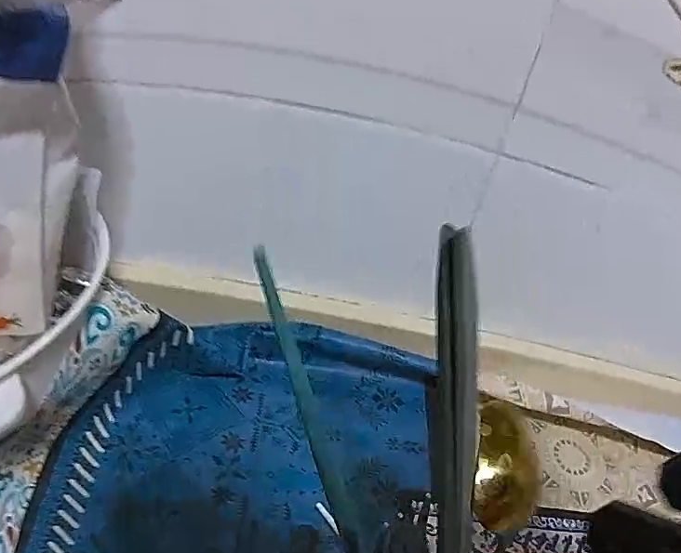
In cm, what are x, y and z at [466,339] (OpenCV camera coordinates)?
(4.0, 2.0, 18.0)

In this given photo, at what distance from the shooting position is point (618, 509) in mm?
115

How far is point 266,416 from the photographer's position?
1.144 ft

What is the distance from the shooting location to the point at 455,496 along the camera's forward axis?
0.176 meters

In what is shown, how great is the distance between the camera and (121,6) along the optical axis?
0.911 ft

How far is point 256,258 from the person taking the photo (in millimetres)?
356

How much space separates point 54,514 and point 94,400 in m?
0.068

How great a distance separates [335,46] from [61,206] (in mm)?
161

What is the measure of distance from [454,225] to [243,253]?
0.136 metres

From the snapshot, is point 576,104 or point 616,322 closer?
point 576,104

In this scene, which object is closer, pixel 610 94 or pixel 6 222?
pixel 6 222

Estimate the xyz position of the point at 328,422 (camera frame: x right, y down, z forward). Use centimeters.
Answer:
(-0.8, 9.2, 35.4)

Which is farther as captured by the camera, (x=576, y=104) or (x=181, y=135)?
(x=181, y=135)

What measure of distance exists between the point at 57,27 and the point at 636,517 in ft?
0.735

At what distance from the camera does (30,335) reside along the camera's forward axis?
0.756 feet

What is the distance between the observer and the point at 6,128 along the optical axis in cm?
18.9

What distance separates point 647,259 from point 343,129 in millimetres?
217

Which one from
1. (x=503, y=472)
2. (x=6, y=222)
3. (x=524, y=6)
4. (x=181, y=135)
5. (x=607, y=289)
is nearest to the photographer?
(x=503, y=472)

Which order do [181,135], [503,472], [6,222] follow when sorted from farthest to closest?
[181,135]
[6,222]
[503,472]

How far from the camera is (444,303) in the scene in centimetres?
18.4

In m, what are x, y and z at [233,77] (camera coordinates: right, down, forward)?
(-0.059, -0.113, 0.304)

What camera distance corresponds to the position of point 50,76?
0.572 feet

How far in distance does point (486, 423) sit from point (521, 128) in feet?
0.623
